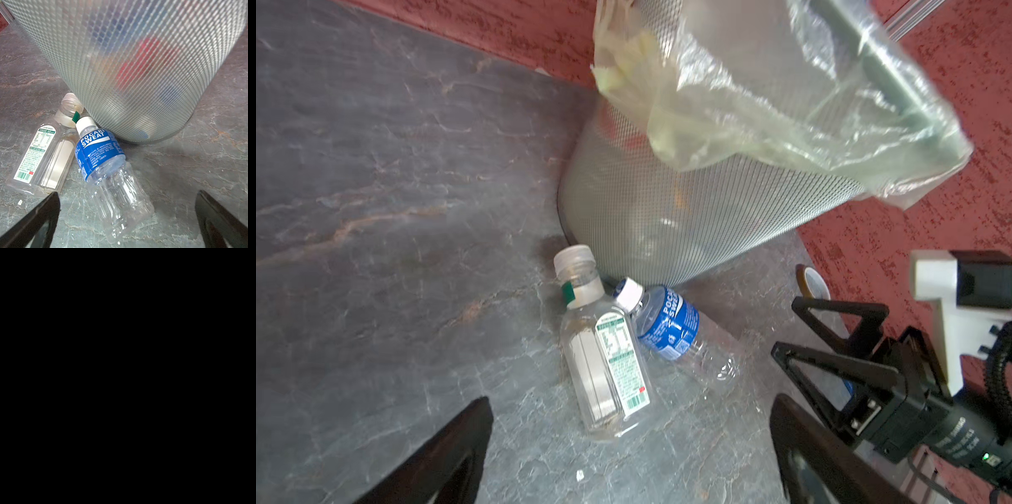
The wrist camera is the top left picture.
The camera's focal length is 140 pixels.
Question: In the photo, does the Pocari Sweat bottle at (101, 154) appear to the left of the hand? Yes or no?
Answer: Yes

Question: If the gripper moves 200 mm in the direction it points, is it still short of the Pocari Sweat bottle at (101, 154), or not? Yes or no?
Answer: No

